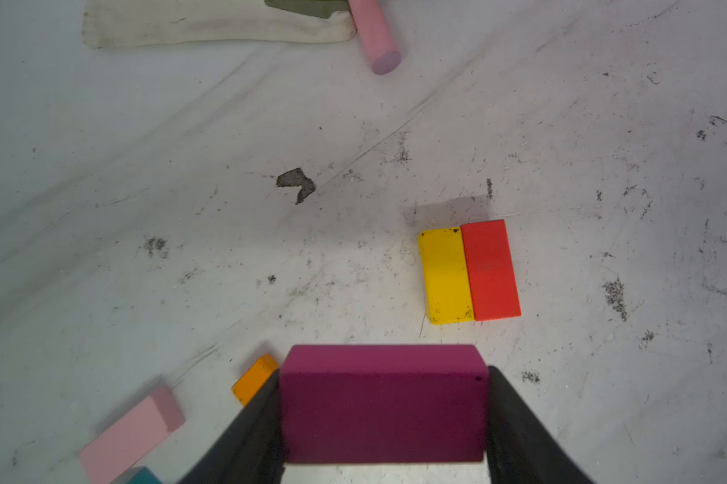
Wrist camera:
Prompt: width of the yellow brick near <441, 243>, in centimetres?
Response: 2.8

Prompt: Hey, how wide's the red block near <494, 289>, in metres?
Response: 0.029

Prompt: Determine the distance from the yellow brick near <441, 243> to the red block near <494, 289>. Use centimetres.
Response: 4.3

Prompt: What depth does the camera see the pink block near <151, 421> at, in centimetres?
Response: 20.1

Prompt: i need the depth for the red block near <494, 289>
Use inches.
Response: 7.5

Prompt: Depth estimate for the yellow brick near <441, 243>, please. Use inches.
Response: 7.8

